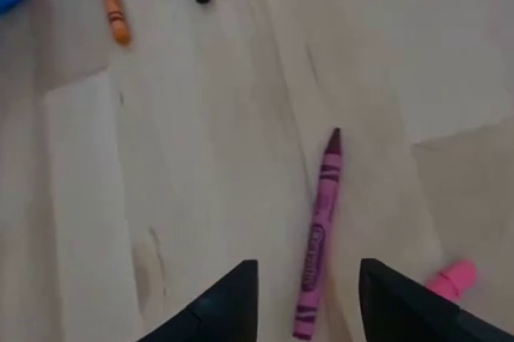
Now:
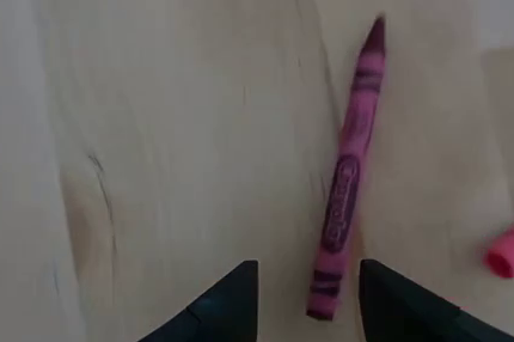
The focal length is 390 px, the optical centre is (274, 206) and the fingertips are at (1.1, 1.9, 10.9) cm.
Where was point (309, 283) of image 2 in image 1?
[294, 313]
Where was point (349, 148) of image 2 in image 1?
[317, 220]
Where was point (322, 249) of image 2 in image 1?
[301, 290]
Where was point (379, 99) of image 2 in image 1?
[339, 185]
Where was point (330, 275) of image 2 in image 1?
[308, 308]
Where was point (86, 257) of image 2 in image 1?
[146, 301]
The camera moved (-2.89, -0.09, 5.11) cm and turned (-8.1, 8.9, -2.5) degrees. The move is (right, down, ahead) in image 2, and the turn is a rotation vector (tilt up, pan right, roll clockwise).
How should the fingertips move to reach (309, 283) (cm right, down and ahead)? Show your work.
Match in image 1: (294, 313)
Lens distortion: small
Corrected for the turn = (294, 313) rotated by (8.1, -8.9, 2.5) degrees = (230, 255)
Parallax in x = 230 - 309 = -79 px
Pixels from centre = 230 - 274 = -44 px
Depth = (focal length · move right - pixels from centre · move ahead) / parallax = (390 · (-2.89) - (-44) · 5.11) / (-79) = (-1127.1 - (-224.84)) / (-79) = -902.26 / (-79) = 11.4 cm
Right of the camera = (x - centre x) · depth / focal length = (309 - 274) · 11.4 / 390 = 1.0 cm
Down from the camera = (y - centre y) · depth / focal length = (283 - 206) · 11.4 / 390 = 2.3 cm
From the fingertips = (right, down, depth) - fingertips = (1.0, 2.3, 11.4) - (1.1, 1.9, 10.9) = (-0.1, 0.4, 0.5) cm
Between the fingers? yes
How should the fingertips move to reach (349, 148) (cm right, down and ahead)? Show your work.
Match in image 1: (317, 220)
Lens distortion: small
Corrected for the turn = (317, 220) rotated by (8.1, -8.9, 2.5) degrees = (257, 165)
Parallax in x = 257 - 349 = -92 px
Pixels from centre = 257 - 274 = -17 px
Depth = (focal length · move right - pixels from centre · move ahead) / parallax = (390 · (-2.89) - (-17) · 5.11) / (-92) = (-1127.1 - (-86.87)) / (-92) = -1040.23 / (-92) = 11.3 cm
Right of the camera = (x - centre x) · depth / focal length = (349 - 274) · 11.3 / 390 = 2.2 cm
Down from the camera = (y - centre y) · depth / focal length = (148 - 206) · 11.3 / 390 = -1.7 cm
From the fingertips = (right, down, depth) - fingertips = (2.2, -1.7, 11.3) - (1.1, 1.9, 10.9) = (1.1, -3.6, 0.4) cm
Between the fingers? no
